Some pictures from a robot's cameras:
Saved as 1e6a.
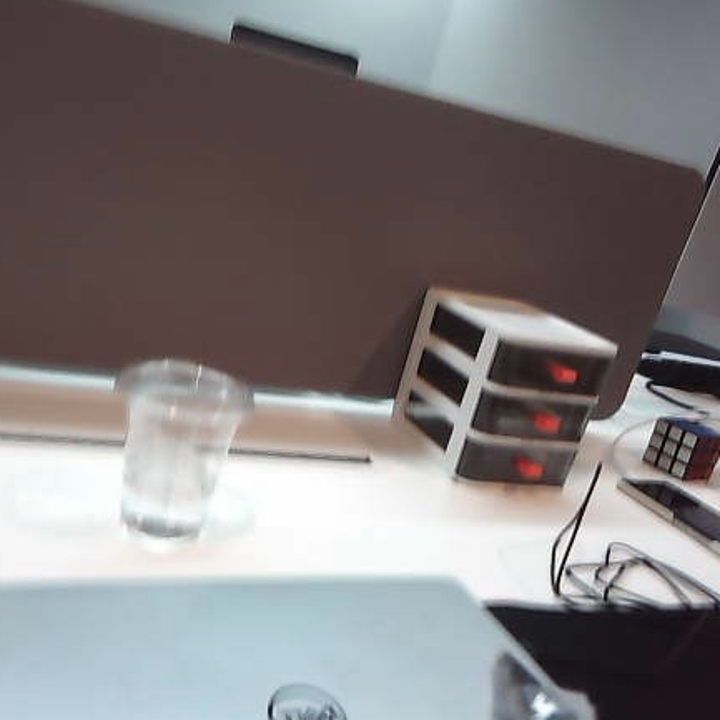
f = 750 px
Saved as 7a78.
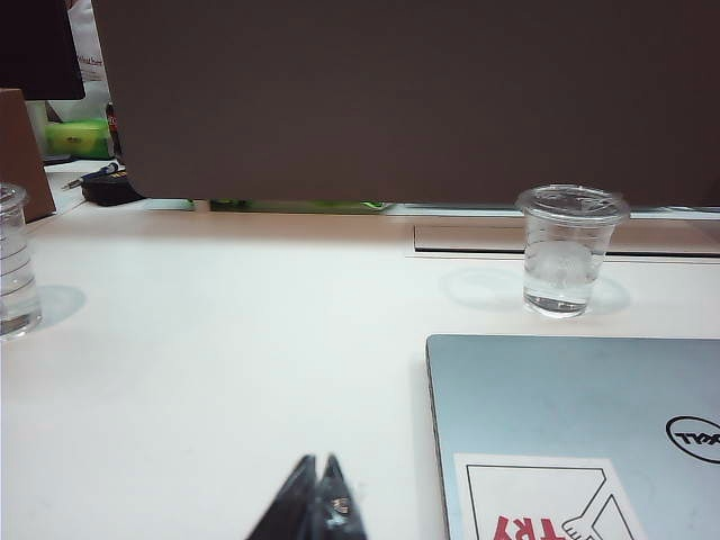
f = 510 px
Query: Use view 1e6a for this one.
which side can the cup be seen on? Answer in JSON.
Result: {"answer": "left"}
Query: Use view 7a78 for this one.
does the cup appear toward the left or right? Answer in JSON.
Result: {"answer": "right"}
